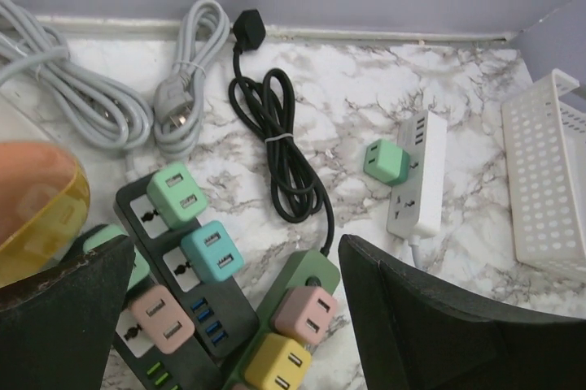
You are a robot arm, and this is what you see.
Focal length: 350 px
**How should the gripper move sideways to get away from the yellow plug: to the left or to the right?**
Left.

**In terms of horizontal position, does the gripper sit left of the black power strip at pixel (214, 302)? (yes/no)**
No.

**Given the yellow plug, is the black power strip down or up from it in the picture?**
Up.

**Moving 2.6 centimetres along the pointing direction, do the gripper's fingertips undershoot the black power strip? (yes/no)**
Yes.

